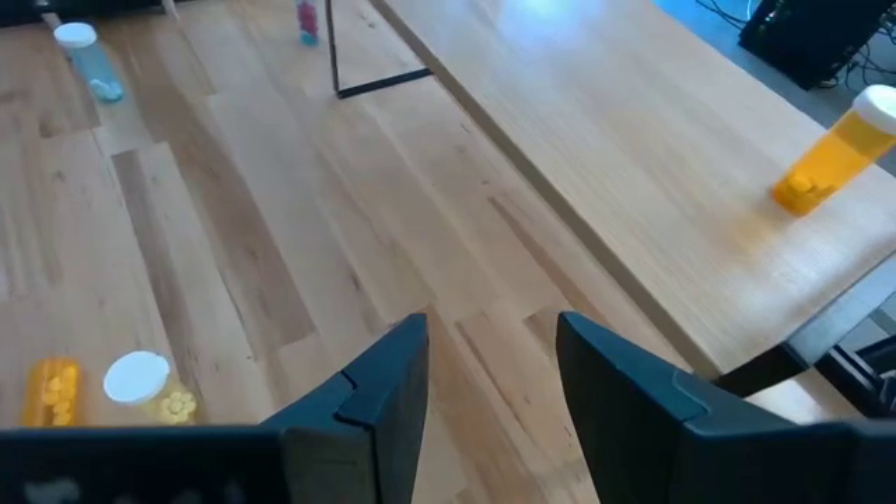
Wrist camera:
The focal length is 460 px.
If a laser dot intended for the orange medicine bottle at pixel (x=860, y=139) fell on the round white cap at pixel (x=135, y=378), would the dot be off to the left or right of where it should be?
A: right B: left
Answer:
B
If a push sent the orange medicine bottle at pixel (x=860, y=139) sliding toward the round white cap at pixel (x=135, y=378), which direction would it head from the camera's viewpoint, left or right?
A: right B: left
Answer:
B
